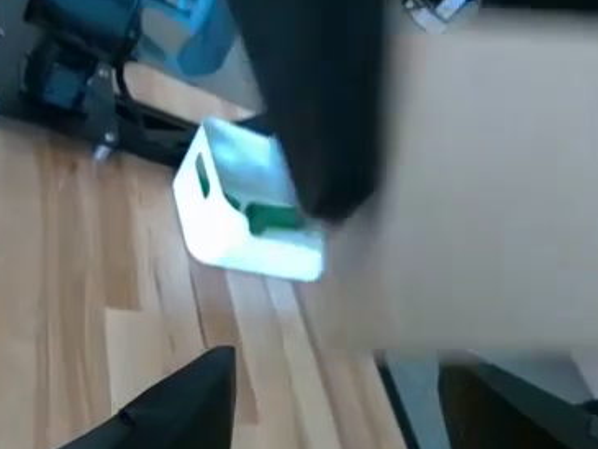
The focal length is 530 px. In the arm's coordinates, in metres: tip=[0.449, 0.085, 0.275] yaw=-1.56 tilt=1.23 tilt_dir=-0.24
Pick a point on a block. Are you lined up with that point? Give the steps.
Block: at (525, 177)
Spot straight below the gripper: (347, 374)
Error right in the picture: about -0.016 m (measured parallel to the ground, though from here the point appears right of the landing spot)
Error up in the picture: about -0.012 m (measured parallel to the ground, though from here the point appears above the landing spot)
Picture right, in the arm's axes = (cos(yaw), sin(yaw)) = (cos(-1.56), sin(-1.56)) = (0.011, -1.000)
Picture up, in the arm's axes = (-sin(yaw), cos(yaw)) = (1.000, 0.011)
Move = error right * picture right + error up * picture up = -0.016 * (0.011, -1.000) + (-0.012) * (1.000, 0.011) = (-0.012, 0.016) m
Target = tip + move = (0.449, 0.085) + (-0.012, 0.016) = (0.437, 0.101) m
Distance to move = sqrt((-0.012)^2 + 0.016^2) = 0.02000 m
Lined up (within 0.02 m)? 0.02000 >= 0.02, so no
